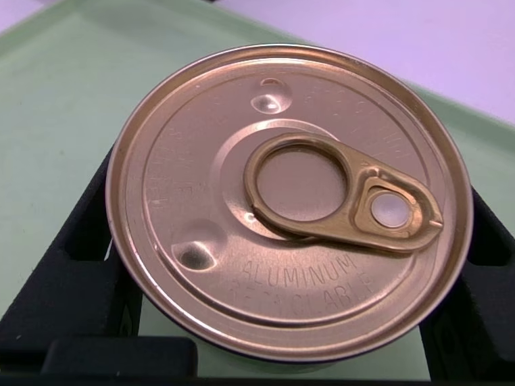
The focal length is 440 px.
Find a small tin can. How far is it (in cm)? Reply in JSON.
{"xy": [289, 192], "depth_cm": 8.2}
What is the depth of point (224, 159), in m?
0.087
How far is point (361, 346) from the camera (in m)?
0.070
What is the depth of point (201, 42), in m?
0.247
